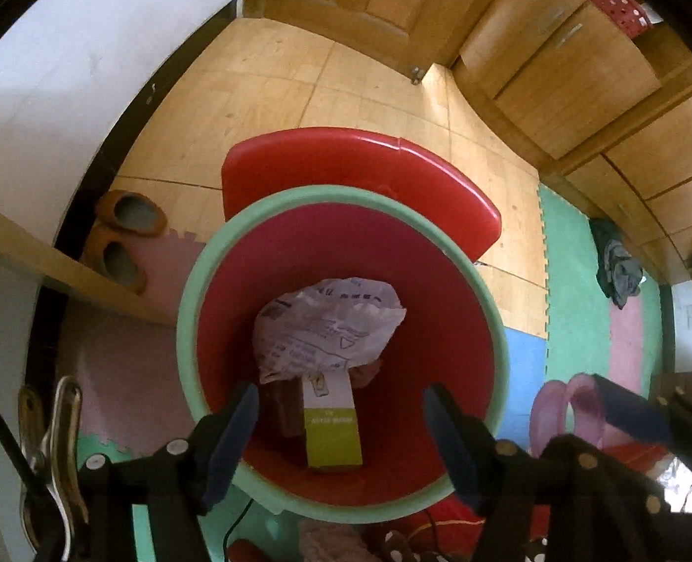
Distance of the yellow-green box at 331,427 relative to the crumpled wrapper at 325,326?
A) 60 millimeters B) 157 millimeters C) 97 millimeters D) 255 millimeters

C)

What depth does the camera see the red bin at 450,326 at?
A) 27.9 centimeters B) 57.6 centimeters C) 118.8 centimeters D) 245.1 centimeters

A)

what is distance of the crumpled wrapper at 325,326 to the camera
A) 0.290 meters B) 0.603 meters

A)

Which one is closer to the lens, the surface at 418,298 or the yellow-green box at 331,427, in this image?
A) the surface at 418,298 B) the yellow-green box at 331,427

B)

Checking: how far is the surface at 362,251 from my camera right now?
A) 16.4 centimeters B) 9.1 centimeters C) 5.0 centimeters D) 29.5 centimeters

D)

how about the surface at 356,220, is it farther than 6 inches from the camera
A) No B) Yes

B)

